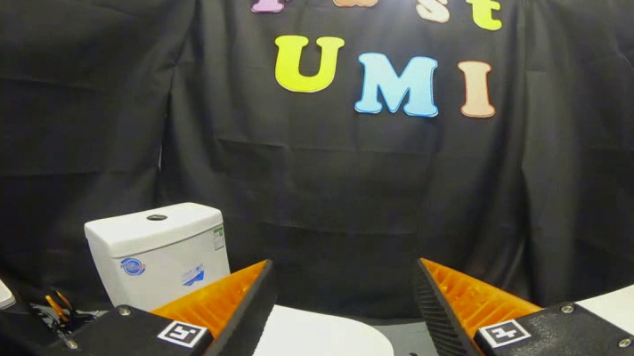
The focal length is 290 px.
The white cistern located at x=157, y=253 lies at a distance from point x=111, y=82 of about 901 millimetres.
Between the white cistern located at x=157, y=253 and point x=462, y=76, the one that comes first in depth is the white cistern located at x=157, y=253.
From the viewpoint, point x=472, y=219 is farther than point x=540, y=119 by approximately 214 millimetres.
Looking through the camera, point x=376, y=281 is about 1156 millimetres away.
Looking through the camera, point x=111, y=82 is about 922 millimetres away.
